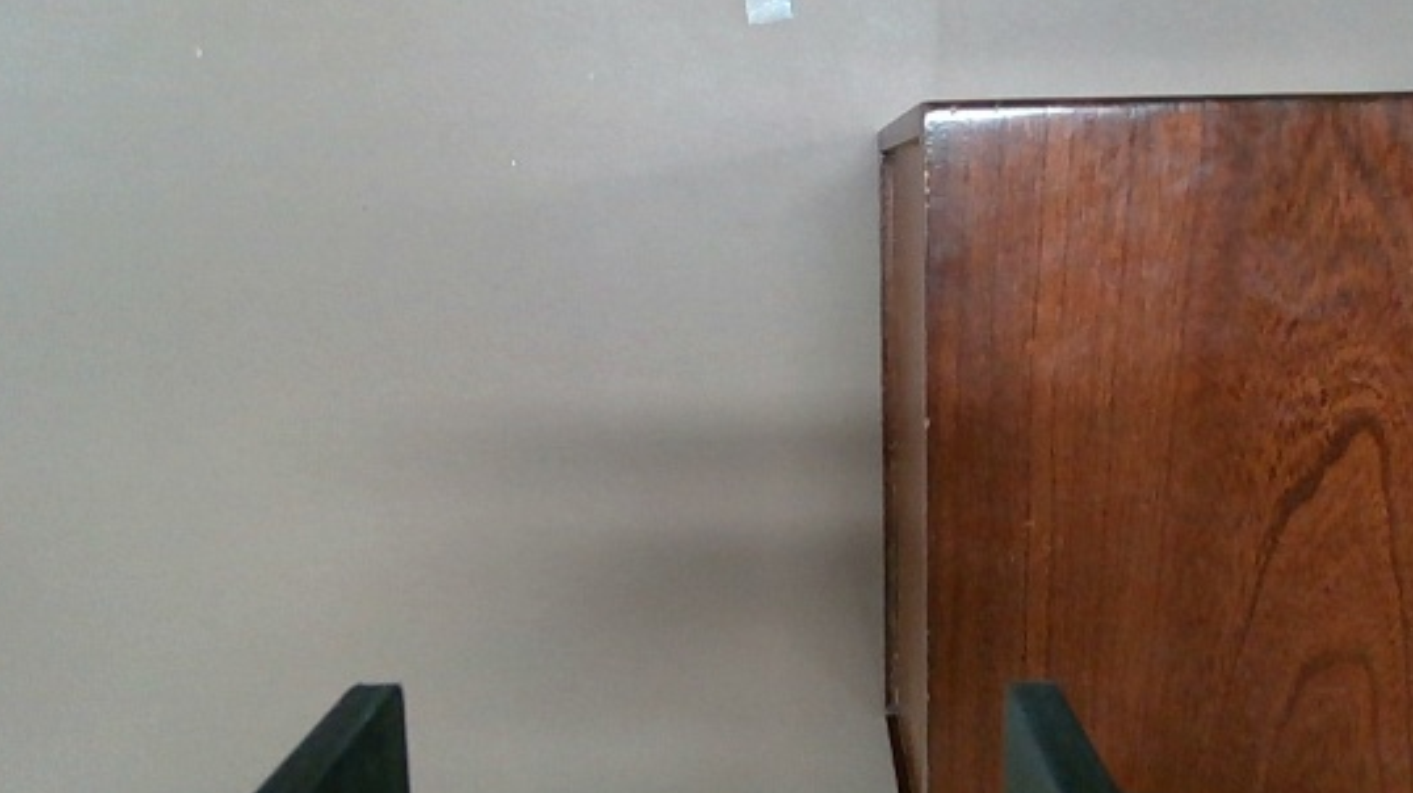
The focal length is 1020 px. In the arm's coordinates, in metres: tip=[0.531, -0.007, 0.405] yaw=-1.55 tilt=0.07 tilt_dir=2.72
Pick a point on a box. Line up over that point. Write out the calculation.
Box: at (1261, 497)
Going straight down, the gripper lands at: (775, 322)
Error right in the picture ≈ 0.180 m
Error up in the picture ≈ -0.034 m
Picture right, in the arm's axes = (cos(yaw), sin(yaw)) = (cos(-1.55), sin(-1.55)) = (0.021, -1.000)
Picture up, in the arm's axes = (-sin(yaw), cos(yaw)) = (1.000, 0.021)
Move = error right × picture right + error up × picture up = 0.180 × (0.021, -1.000) + (-0.034) × (1.000, 0.021) = (-0.030, -0.181) m
New position = tip + move = (0.531, -0.007) + (-0.030, -0.181) = (0.501, -0.188) m
Length of the move = √((-0.030)² + (-0.181)²) = 0.183 m
Already lined up (within 0.02 m)? 0.183 ≥ 0.02, so no
